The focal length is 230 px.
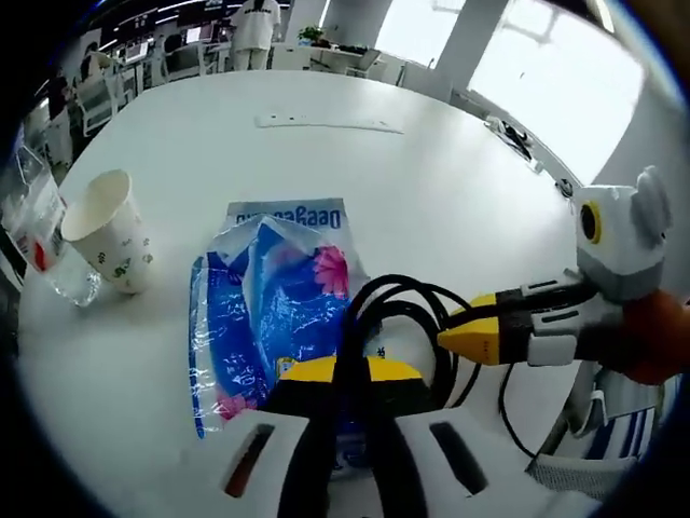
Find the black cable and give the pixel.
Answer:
[401, 323]

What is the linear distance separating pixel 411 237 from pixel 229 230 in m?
0.174

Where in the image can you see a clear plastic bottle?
[42, 242]

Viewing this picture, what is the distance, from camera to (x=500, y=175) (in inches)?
19.27

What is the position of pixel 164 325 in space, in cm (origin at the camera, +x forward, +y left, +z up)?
(11.8, 13.6, -4.9)

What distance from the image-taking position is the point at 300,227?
0.487 ft

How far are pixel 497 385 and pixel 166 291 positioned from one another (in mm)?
299

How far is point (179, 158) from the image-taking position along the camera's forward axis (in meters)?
0.217

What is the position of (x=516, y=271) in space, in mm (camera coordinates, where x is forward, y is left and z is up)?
(262, -236, -20)

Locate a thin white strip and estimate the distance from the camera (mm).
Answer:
[329, 123], 353 mm

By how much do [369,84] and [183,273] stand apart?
912mm

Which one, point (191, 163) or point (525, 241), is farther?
point (525, 241)

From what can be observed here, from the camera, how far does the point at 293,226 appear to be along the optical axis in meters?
0.144

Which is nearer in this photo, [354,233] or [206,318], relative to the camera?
[206,318]

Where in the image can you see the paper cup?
[108,232]

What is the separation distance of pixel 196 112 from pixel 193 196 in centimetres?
28.4

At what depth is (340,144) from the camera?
1.033 ft

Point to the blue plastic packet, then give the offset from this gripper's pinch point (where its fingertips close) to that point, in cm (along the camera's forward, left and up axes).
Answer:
(268, 313), offset (-0.5, 4.4, 1.9)

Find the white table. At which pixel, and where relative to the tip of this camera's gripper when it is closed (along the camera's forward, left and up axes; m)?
(323, 161), offset (0.151, 0.034, 0.175)

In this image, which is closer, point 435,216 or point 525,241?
point 435,216

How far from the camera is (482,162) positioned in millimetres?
487

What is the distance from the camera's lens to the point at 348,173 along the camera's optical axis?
272mm

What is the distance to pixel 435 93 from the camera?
127.8cm
